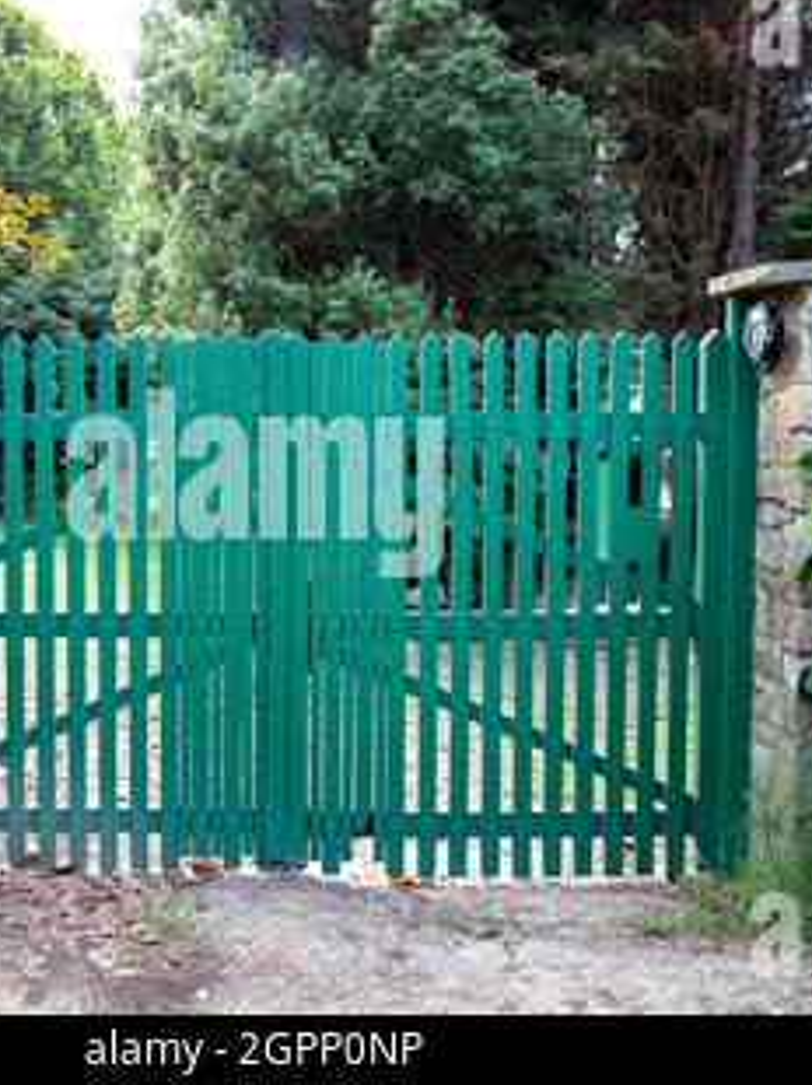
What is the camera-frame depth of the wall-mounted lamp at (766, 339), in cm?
302.5
